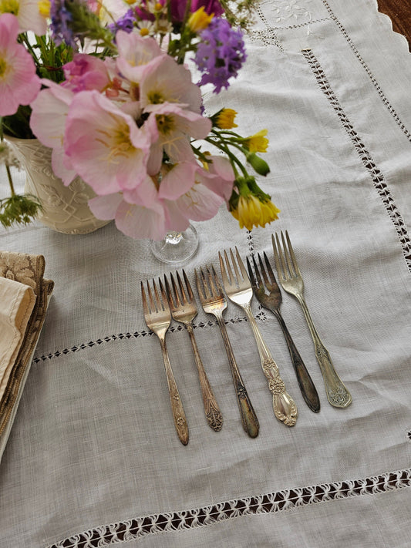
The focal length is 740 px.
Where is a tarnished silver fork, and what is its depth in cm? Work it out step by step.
Pixel: (267, 361)
Endpoints: (224, 250), (291, 425)
Size in the image = √((291 - 224)² + (425 - 250)²) = 187 px
Real size ≈ 15.9 cm
Distance = focal length × real size / size in the image = 740 × 15.9 / 187 = 62.9 cm
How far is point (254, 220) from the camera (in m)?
0.544
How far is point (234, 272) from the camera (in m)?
0.682
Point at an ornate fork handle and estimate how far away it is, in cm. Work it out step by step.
Pixel: (273, 378)
Endpoints: (247, 307), (291, 425)
Size in the image = √((291 - 247)² + (425 - 307)²) = 126 px
Real size ≈ 10.6 cm
Distance = focal length × real size / size in the image = 740 × 10.6 / 126 = 62.3 cm
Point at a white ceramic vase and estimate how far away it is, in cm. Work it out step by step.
Pixel: (54, 190)
Endpoints: (8, 136), (87, 232)
Size in the image = √((87 - 8)² + (232 - 136)²) = 124 px
Real size ≈ 10.9 cm
Distance = focal length × real size / size in the image = 740 × 10.9 / 124 = 65.0 cm
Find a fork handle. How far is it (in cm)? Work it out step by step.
Pixel: (239, 388)
Endpoints: (217, 315), (254, 437)
Size in the image = √((254 - 217)² + (437 - 315)²) = 127 px
Real size ≈ 10.5 cm
Distance = focal length × real size / size in the image = 740 × 10.5 / 127 = 61.2 cm
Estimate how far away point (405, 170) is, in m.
0.740
